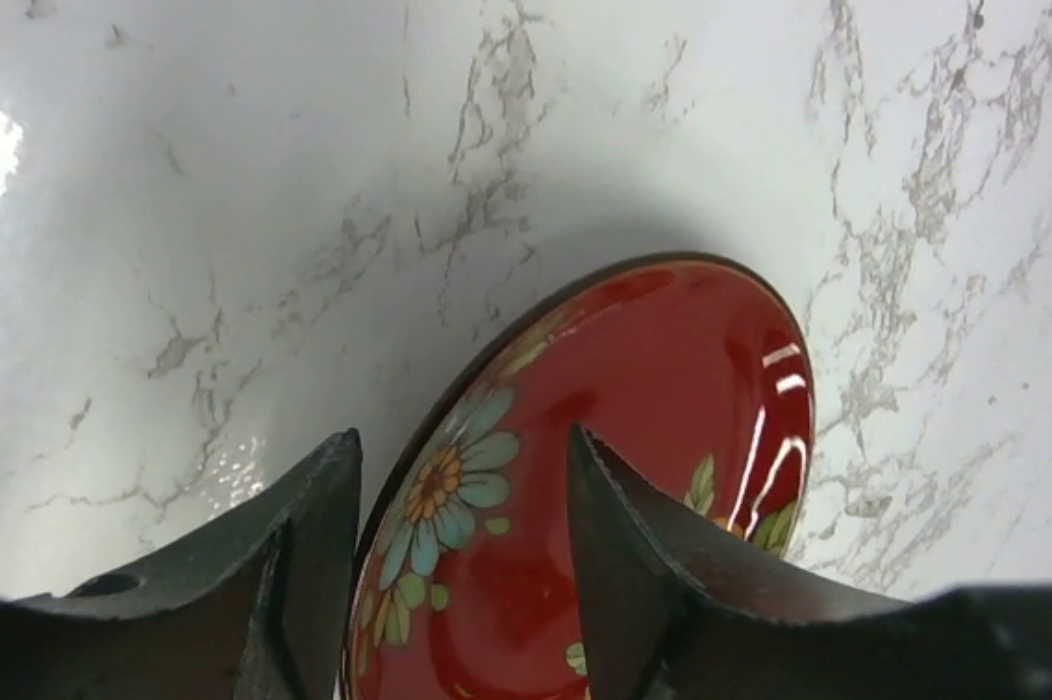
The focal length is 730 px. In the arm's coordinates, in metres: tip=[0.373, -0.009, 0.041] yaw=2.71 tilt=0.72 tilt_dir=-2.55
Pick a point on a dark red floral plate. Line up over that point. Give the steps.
Dark red floral plate: at (671, 354)
Spot straight below the gripper: (432, 423)
Error right in the image ≈ 0.070 m
Error up in the image ≈ 0.007 m
Image right, in the arm's axes = (cos(yaw), sin(yaw)) = (cos(2.71), sin(2.71)) = (-0.908, 0.418)
Image up, in the arm's axes = (-sin(yaw), cos(yaw)) = (-0.418, -0.908)
Move = error right · image right + error up · image up = 0.070 · (-0.908, 0.418) + 0.007 · (-0.418, -0.908) = (-0.066, 0.023) m
Target = tip + move = (0.373, -0.009) + (-0.066, 0.023) = (0.307, 0.014) m
Length of the move = √((-0.066)² + 0.023²) = 0.070 m
Lined up already (within 0.02 m)? 0.070 ≥ 0.02, so no
